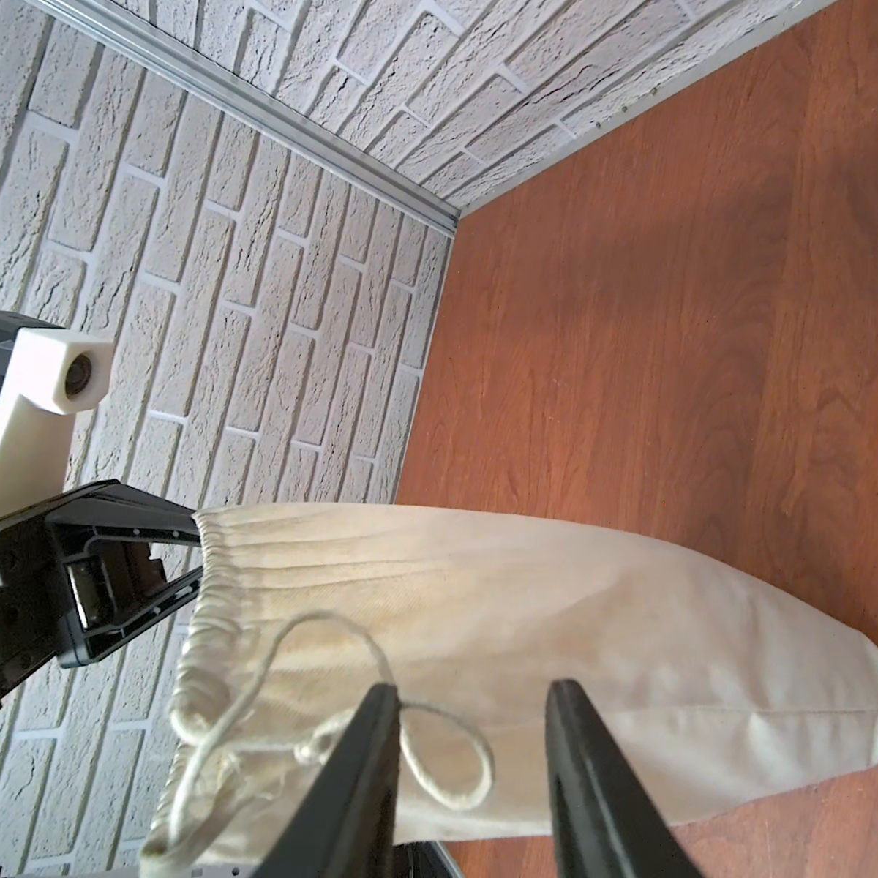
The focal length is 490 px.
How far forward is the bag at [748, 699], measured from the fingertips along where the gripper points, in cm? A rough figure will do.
about 7 centimetres
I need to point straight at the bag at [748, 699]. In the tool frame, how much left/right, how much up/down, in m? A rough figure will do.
right by 0.10 metres; down by 0.09 metres
